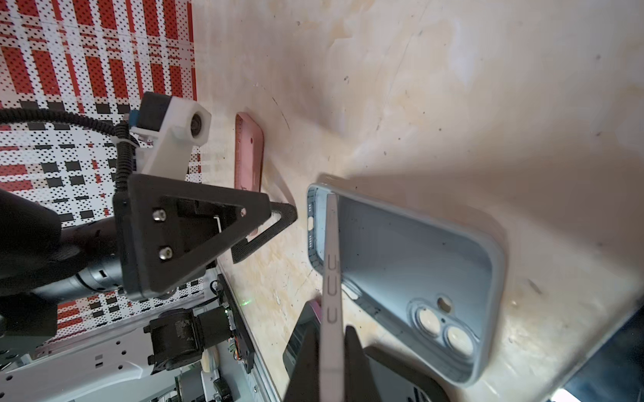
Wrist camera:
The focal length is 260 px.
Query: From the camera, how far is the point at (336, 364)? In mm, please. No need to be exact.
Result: 73mm or so.
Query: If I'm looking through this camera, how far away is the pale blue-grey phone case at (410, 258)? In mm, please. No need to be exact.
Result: 151mm, roughly.
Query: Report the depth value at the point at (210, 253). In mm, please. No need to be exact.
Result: Roughly 157mm.
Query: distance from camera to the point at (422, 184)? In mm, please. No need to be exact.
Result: Its depth is about 139mm.
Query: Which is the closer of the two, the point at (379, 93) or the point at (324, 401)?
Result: I'd say the point at (324, 401).
